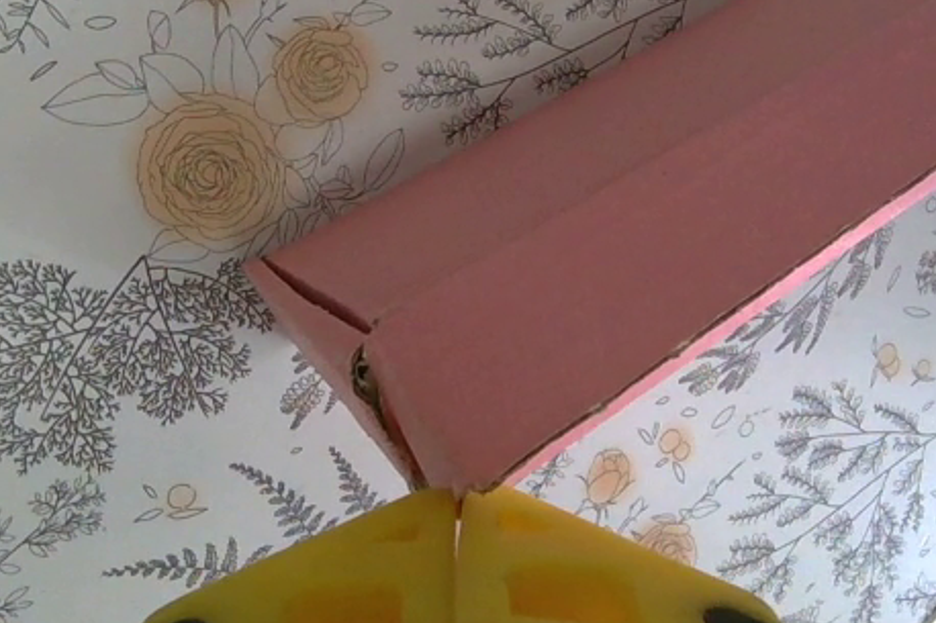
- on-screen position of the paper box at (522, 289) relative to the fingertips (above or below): above
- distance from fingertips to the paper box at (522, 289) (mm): 37
